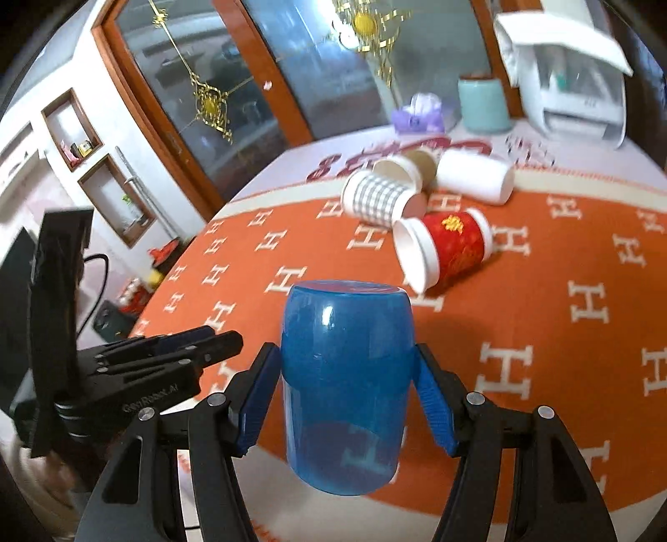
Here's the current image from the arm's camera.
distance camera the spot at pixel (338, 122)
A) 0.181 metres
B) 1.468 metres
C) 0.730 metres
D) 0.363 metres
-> C
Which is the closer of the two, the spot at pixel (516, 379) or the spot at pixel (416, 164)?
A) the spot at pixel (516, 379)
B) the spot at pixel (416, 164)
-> A
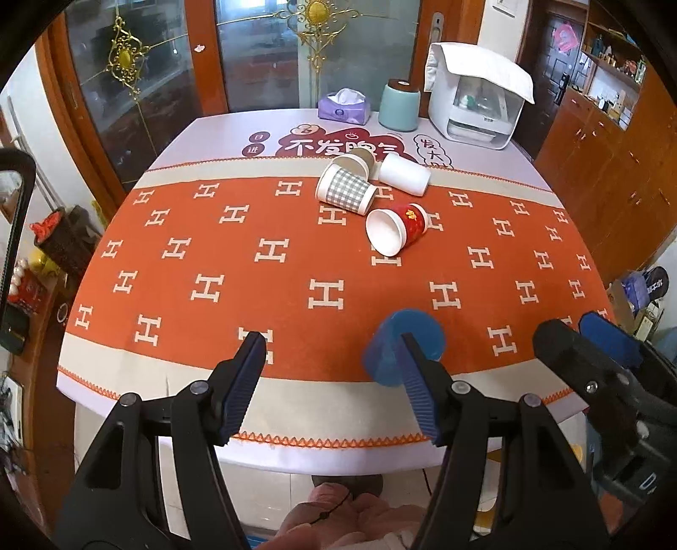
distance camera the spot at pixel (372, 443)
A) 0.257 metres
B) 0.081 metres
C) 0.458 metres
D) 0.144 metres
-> A
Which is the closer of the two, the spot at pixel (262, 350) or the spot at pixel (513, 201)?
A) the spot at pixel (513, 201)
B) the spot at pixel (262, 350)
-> B
